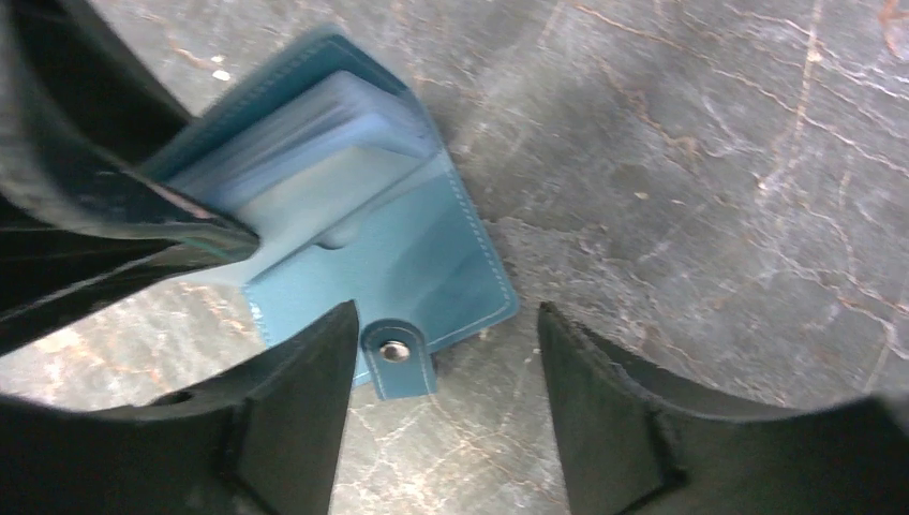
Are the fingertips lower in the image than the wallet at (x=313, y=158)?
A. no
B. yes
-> B.
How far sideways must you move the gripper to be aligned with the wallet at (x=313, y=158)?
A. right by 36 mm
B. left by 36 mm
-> B.
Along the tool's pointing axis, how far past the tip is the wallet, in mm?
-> 18 mm.
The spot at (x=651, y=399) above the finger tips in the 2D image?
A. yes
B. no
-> B.
